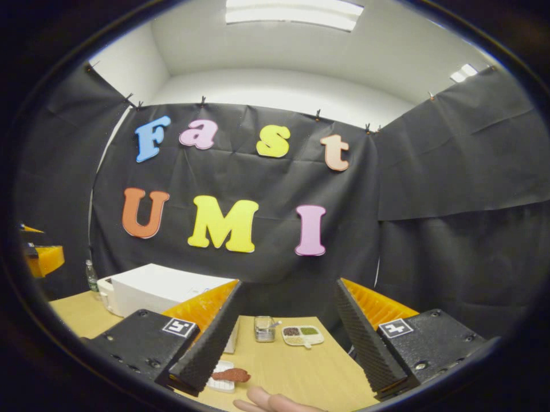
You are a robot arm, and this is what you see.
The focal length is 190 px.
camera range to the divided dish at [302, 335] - 55 cm
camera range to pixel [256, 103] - 121 cm
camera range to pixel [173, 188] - 90 cm
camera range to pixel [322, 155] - 103 cm
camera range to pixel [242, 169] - 98 cm
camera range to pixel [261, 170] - 98 cm
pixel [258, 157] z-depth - 100 cm
